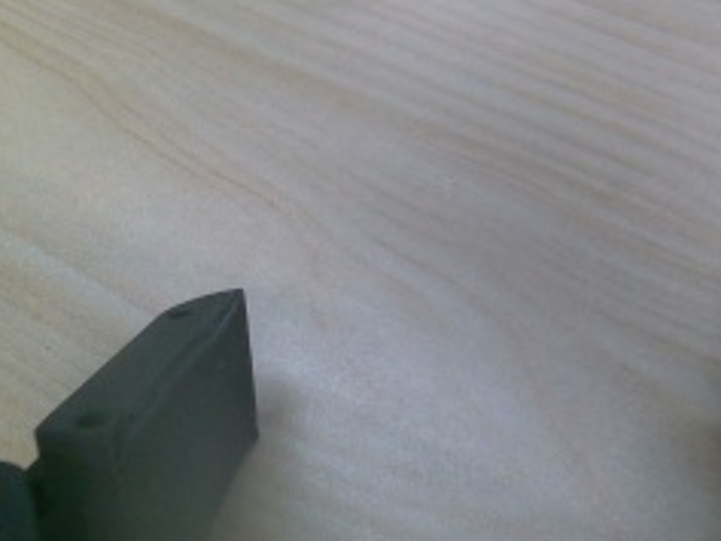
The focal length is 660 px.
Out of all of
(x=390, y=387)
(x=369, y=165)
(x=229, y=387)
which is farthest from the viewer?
(x=369, y=165)

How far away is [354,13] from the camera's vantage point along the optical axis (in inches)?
6.03

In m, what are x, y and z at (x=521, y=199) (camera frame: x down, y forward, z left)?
(-0.013, 0.122, -0.031)

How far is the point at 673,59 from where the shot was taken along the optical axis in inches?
5.40

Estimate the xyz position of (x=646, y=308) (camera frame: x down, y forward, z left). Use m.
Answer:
(0.007, 0.108, -0.049)

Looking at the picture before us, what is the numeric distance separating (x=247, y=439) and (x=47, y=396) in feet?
0.114

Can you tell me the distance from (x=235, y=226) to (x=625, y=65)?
88mm

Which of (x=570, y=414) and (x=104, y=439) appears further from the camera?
(x=570, y=414)

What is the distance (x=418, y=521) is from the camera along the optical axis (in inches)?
3.73

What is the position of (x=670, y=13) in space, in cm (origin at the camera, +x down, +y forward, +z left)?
(-5.9, 14.4, -7.1)

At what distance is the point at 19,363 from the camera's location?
0.378ft

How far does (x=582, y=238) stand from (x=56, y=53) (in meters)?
0.121

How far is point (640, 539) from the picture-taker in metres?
0.090

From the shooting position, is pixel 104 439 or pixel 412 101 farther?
pixel 412 101

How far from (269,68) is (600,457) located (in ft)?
0.340

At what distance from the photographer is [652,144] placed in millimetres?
126

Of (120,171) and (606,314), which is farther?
(120,171)

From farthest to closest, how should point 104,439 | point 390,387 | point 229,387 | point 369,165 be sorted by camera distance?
point 369,165 > point 390,387 > point 229,387 > point 104,439

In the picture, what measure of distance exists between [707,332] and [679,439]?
20mm

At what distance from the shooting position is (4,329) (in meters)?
0.119

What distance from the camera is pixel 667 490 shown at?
0.092 meters

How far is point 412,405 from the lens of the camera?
0.341 ft

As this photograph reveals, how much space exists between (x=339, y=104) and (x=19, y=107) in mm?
66
